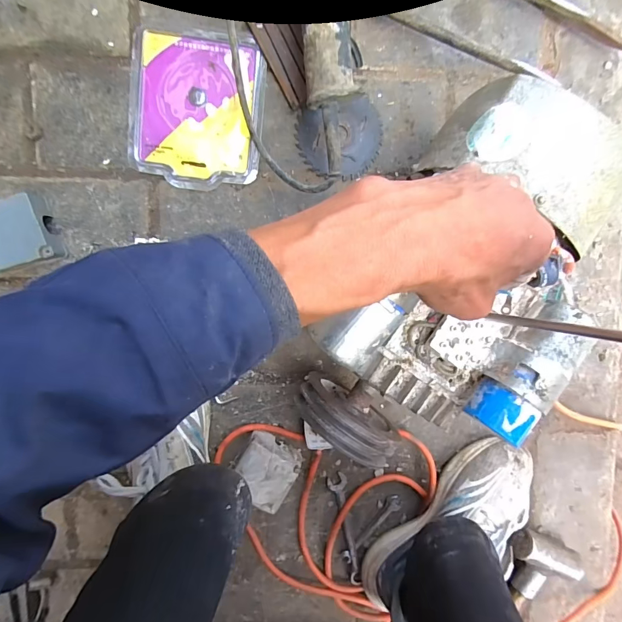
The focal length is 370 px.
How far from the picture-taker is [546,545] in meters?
0.505

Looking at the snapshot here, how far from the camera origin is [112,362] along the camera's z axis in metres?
0.124

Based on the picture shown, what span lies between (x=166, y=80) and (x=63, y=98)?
11.8 cm

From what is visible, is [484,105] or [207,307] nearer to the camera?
[207,307]

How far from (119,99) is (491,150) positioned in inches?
15.88

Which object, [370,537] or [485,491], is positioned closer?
[485,491]

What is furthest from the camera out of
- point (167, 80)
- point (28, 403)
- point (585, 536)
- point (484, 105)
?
point (585, 536)

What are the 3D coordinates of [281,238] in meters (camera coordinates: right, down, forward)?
(-0.013, -0.031, 0.160)

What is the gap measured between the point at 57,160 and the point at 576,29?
64.8 cm

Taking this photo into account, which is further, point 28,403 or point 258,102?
point 258,102

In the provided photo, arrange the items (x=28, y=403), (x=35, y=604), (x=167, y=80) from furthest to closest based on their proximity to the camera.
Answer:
(x=35, y=604)
(x=167, y=80)
(x=28, y=403)

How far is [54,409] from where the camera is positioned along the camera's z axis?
0.116 m

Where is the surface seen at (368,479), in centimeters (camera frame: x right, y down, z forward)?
(7.8, 22.7, 50.4)

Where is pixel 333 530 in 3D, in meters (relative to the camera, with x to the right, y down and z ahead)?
(0.030, 0.293, 0.498)

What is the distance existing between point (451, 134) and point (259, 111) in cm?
22.8

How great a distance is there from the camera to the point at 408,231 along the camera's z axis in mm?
169

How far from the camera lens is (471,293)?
203 millimetres

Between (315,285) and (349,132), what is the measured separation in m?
0.360

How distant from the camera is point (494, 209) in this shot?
0.196 meters

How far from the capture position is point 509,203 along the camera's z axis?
0.675 ft

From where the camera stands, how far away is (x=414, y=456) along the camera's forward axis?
1.664 feet

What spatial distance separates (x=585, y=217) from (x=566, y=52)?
312 mm

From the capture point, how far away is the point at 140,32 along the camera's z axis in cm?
42.2
